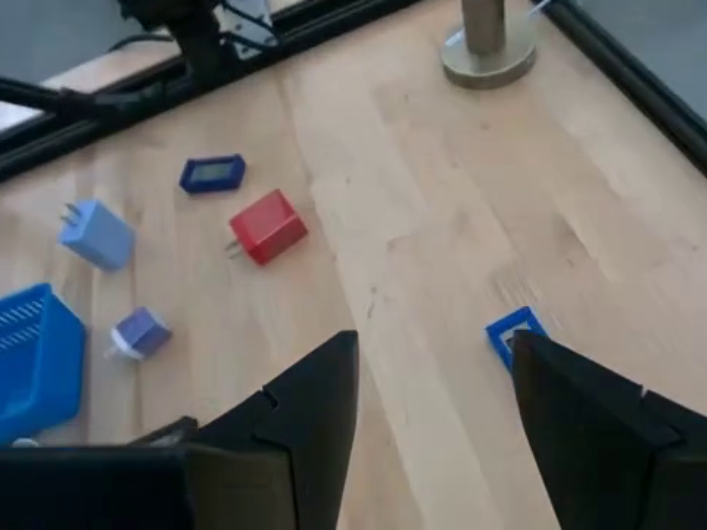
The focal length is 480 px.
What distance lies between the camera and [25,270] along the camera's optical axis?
1.734ft

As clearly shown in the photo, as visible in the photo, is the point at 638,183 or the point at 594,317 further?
the point at 638,183

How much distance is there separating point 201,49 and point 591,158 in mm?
443

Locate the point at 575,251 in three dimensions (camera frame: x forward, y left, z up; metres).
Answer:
(0.358, -0.173, 0.011)

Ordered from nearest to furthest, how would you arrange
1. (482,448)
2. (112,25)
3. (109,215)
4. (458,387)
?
(482,448) → (458,387) → (109,215) → (112,25)

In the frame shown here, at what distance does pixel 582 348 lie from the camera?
32.1cm

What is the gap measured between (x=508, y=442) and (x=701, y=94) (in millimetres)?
1578

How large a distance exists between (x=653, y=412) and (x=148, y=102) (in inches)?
25.15

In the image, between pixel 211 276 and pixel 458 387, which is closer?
pixel 458 387

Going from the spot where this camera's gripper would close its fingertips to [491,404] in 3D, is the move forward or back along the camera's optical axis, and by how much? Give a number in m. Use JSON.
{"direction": "forward", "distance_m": 0.213}

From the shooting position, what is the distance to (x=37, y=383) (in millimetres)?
374

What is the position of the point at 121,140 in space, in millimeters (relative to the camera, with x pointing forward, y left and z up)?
(600, 282, 152)

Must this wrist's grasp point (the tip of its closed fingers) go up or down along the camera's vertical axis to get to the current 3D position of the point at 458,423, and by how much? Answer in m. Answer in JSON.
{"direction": "down", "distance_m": 0.090}

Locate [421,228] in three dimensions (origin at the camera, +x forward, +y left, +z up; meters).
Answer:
(0.411, -0.060, 0.031)

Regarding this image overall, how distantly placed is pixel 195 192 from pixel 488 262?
0.31 meters

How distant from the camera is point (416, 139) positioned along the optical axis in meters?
0.46

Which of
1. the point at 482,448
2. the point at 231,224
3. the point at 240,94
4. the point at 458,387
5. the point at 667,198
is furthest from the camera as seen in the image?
the point at 240,94

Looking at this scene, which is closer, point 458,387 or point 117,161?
point 458,387

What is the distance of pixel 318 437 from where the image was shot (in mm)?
71

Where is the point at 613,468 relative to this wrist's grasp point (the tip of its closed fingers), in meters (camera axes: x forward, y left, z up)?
(-0.045, -0.017, -0.009)

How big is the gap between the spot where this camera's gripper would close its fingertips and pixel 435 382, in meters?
0.24

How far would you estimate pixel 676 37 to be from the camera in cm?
151.5

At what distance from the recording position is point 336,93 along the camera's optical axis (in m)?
0.53

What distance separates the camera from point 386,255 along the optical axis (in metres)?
0.41

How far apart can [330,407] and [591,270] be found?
0.33 m

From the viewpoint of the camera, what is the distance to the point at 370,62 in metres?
0.54

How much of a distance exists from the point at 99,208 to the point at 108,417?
193 mm
